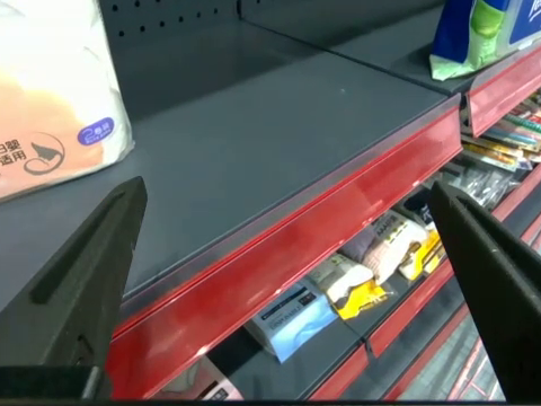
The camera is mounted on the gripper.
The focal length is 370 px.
I'd like the distance from the camera to the bare grey shelf board at pixel [275, 124]. (Unit: inches) Reply in plain English.
About 11.1 in from the camera.
Which lies at the greater depth: the spot at [521, 31] or the spot at [198, 155]? Reply in plain English.
The spot at [521, 31] is the farther one.
Looking at this photo, what's the depth of the spot at [210, 369] in inches? Reply in plain English.
Close to 19.8 in.
Determine whether the spot at [69, 151] or the spot at [328, 298] is closer to the camera. Reply in plain English.
Closer: the spot at [69, 151]
